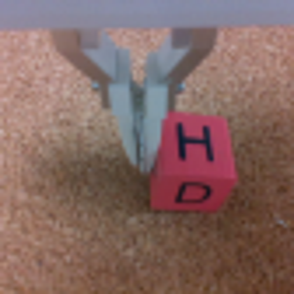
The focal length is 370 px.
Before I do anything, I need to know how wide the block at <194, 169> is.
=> 34 millimetres
